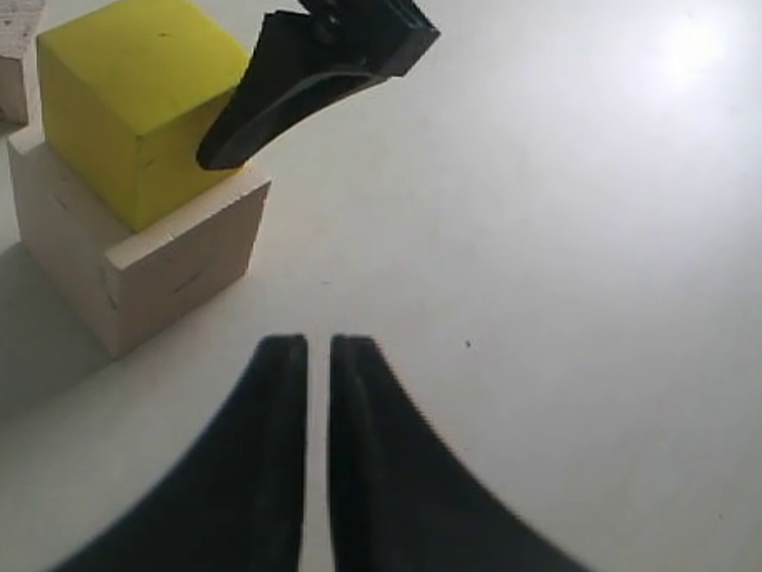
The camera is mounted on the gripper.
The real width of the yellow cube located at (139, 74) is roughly 8.5 centimeters.
